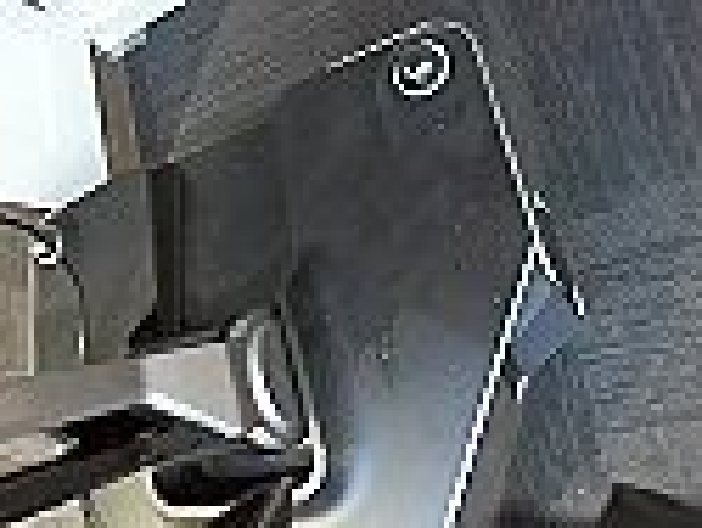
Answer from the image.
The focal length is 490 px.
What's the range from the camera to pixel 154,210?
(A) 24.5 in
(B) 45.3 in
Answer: A
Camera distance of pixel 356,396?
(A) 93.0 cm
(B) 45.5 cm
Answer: B
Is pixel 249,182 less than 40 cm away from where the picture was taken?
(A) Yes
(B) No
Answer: B
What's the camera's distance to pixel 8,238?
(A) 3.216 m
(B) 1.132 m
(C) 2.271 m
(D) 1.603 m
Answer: B
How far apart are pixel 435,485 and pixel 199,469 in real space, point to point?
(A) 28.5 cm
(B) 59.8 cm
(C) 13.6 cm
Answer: A
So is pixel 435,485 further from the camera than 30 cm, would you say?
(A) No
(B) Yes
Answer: B
